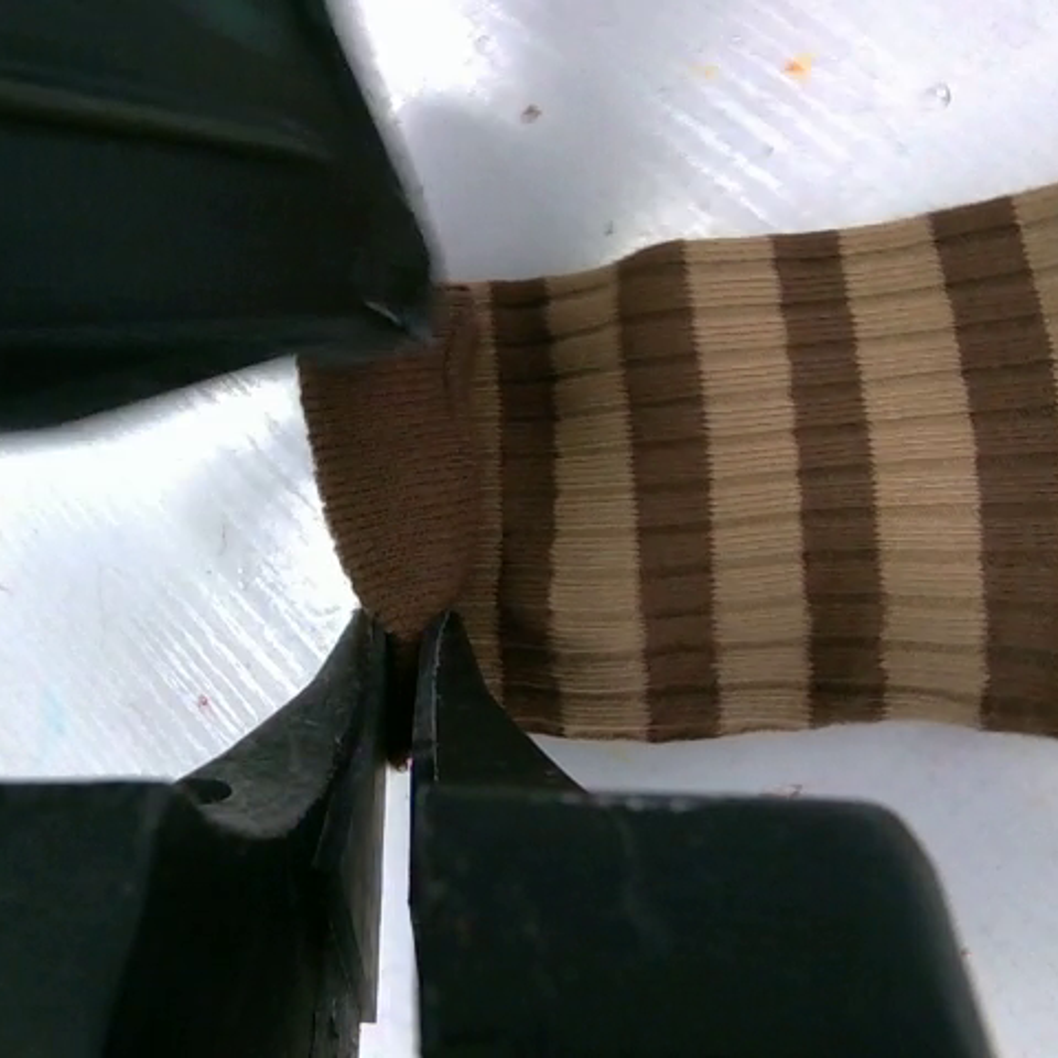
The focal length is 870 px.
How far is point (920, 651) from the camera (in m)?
0.128
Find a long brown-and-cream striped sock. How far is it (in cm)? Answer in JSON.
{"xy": [787, 483], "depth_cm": 13.2}
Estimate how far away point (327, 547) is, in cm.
16.4
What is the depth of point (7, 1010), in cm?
2.9
